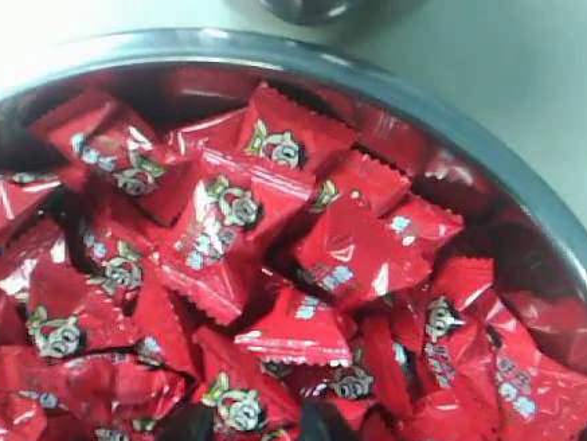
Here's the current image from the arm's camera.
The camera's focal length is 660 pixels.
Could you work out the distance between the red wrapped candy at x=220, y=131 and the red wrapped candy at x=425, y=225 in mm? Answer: 60
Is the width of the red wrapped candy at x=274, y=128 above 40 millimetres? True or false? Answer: false
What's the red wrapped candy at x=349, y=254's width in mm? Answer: 25
